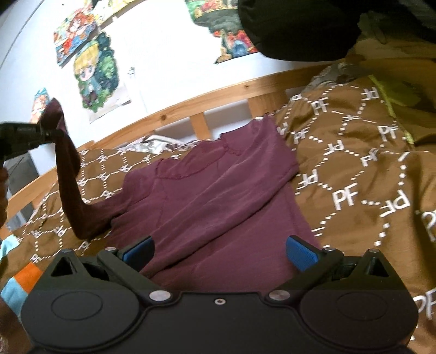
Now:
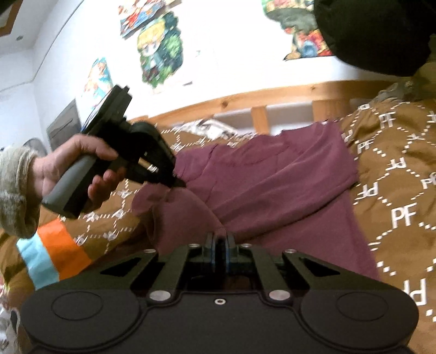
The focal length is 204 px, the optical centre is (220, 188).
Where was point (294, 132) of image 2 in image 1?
[232, 134]
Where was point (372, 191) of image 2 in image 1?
[312, 179]
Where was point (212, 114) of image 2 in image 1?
[153, 129]
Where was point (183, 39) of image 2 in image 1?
[116, 59]
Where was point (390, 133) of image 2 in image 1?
[325, 119]
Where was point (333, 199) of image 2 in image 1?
[275, 193]
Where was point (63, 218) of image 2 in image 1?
[36, 259]
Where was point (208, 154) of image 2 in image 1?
[154, 170]
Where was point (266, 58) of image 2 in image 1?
[198, 64]
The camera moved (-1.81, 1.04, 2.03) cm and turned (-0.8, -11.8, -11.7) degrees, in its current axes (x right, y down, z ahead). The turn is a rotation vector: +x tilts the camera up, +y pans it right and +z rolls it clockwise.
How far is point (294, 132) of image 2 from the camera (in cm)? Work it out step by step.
Match in image 1: (232, 134)
Lens distortion: too large to triangulate
Depth by eye ~ 40.8 cm
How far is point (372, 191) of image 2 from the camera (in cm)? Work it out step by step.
Match in image 1: (312, 179)
Lens distortion: too large to triangulate
Depth by eye ~ 21.3 cm
